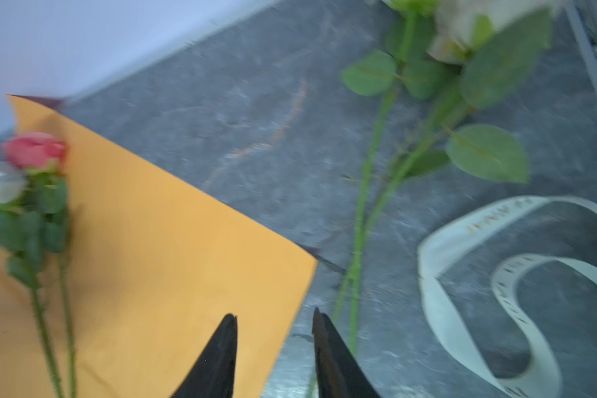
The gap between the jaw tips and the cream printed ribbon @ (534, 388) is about 0.231 meters.
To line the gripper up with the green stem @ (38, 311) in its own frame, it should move 0.343 meters left and 0.206 meters down.
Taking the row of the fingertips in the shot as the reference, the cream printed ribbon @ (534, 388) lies below it.
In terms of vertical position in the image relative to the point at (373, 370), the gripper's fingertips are further up.
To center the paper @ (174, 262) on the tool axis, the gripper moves 0.120 meters left and 0.109 meters down.
